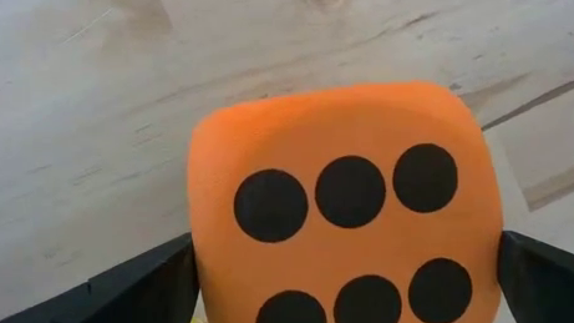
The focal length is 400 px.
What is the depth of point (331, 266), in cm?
9.7
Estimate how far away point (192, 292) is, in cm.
9.8
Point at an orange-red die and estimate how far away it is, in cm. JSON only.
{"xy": [345, 213], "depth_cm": 9.7}
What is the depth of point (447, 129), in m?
0.100
